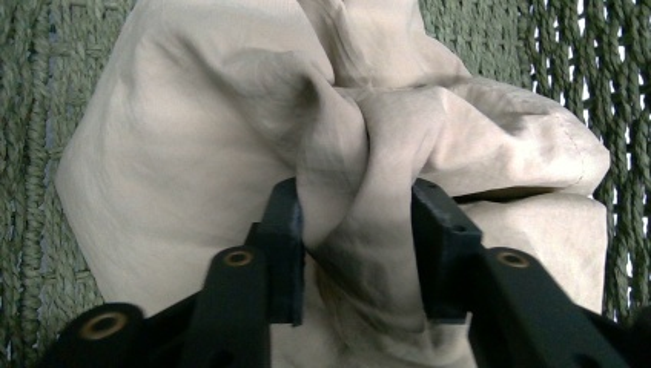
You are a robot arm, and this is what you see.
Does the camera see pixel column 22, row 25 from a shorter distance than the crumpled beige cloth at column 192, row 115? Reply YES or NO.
NO
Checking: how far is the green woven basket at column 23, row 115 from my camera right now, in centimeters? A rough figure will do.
Its depth is about 14 centimeters.
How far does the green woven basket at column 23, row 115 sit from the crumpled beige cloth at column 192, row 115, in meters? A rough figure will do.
Approximately 0.09 meters.
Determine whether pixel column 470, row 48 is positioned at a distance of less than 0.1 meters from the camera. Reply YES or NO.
NO
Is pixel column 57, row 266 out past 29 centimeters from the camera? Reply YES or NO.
NO
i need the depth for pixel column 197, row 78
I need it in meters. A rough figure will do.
Roughly 0.11 meters.
